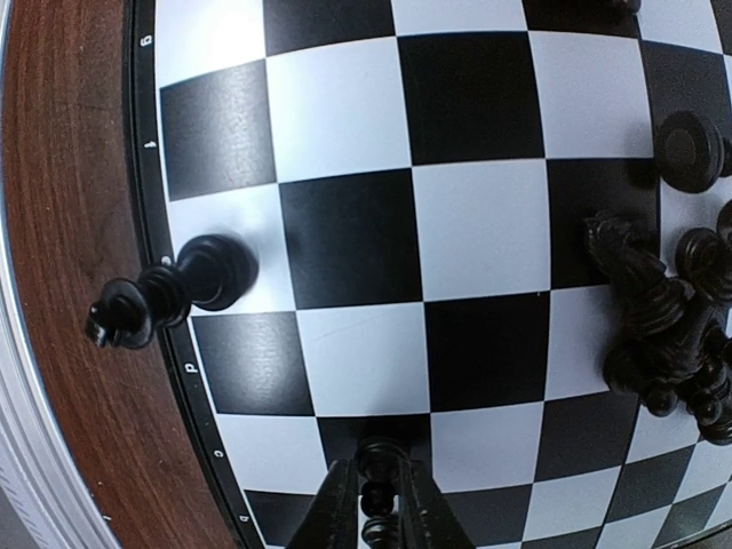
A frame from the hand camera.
Query: please estimate depth for point x=137, y=196
A rough figure will do. Write numbers in words.
Result: Nine centimetres.
Query: By how much does the camera's distance to point x=85, y=184 exceed its distance to point x=572, y=229? A rough figure will do. Write numbers in words.
Result: Three centimetres.
Query: How far does point x=62, y=305 lie from the point of view of this shot? A rough figure will do. Write numbers in words.
Result: Twelve centimetres.
Query: If I'm looking through this camera, how far away is point x=297, y=350? A rough figure will do. Write numbers in words.
Result: Ten centimetres.
Query: Point x=85, y=184 and point x=297, y=350: distance? A rough figure will do. Write numbers in words.
Result: Ten centimetres.
Query: Estimate the camera's range to point x=415, y=152. A rough figure will do. Write numbers in words.
Result: Eight centimetres.
Query: What's the 3D distance point x=415, y=152 to point x=137, y=196? A rough figure will do. Write numbers in words.
Result: Eight centimetres.
Query: Camera-to-point x=227, y=68 range? A rough figure will do. Write numbers in words.
Result: Eight centimetres.
